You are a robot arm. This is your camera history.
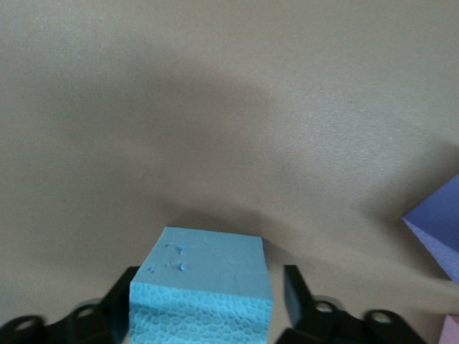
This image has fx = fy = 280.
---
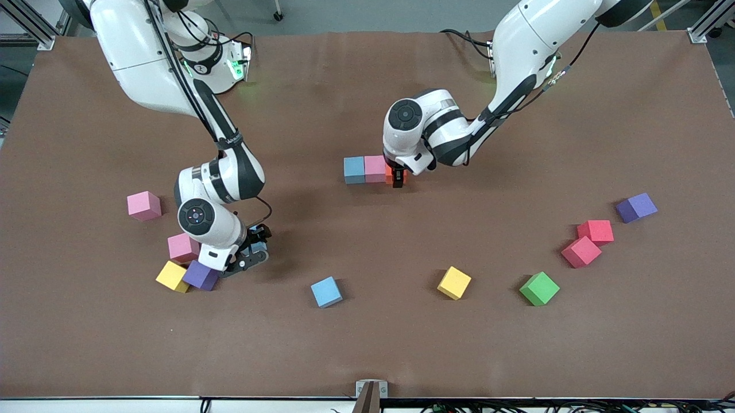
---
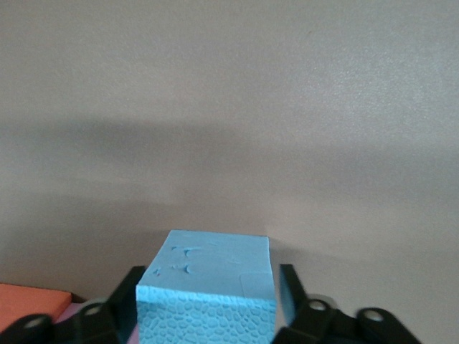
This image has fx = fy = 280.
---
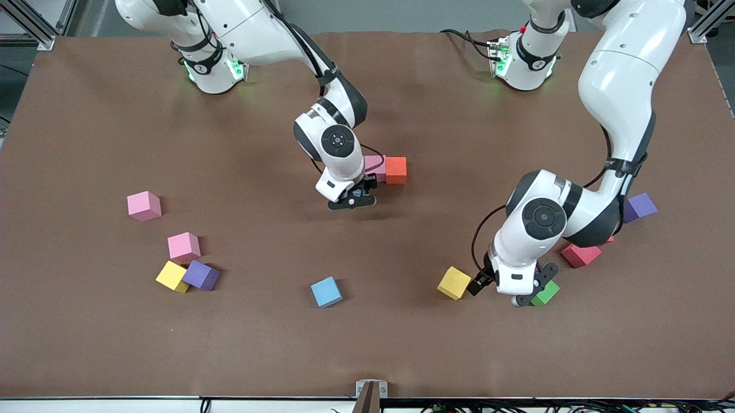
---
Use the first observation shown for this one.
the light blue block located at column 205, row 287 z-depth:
11.5 centimetres
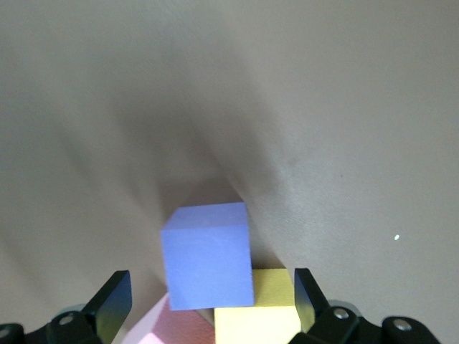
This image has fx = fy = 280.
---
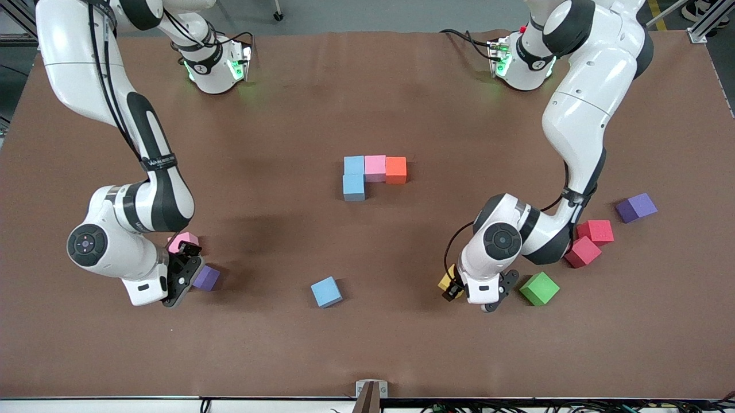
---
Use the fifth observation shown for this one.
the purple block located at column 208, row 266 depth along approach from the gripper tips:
2.1 centimetres
